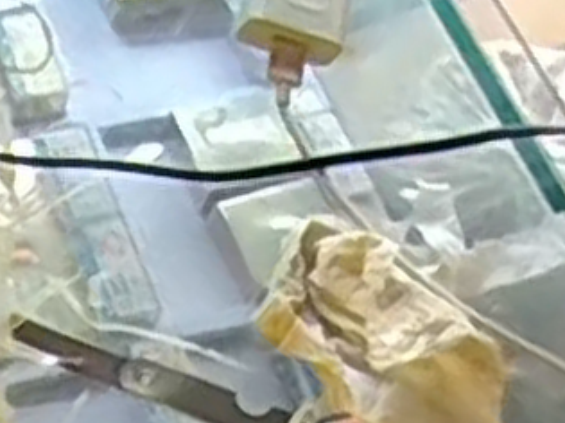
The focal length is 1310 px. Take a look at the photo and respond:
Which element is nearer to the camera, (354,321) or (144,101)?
(354,321)

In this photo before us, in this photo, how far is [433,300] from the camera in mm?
447

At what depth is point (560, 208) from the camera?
1.638 ft

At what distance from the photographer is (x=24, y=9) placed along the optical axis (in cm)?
70.5

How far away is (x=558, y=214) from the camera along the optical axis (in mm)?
493

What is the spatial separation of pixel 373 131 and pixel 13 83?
0.661 ft

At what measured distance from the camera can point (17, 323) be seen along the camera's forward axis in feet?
1.54

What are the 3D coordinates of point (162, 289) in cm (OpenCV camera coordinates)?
(-5.9, 3.8, 63.8)

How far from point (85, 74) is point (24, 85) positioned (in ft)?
0.12

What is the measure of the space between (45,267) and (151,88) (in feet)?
0.44

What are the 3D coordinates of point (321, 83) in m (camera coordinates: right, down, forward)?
(0.022, -0.072, 0.734)

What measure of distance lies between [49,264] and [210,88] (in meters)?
0.15

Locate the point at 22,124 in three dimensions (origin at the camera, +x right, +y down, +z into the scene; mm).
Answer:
(-133, -45, 667)

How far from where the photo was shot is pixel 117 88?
2.317 ft

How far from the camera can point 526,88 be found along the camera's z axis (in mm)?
730

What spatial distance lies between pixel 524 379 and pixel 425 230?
0.19 meters

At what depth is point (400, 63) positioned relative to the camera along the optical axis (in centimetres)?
71.6

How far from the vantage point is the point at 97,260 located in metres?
0.64

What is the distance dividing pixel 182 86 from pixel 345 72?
0.09 meters
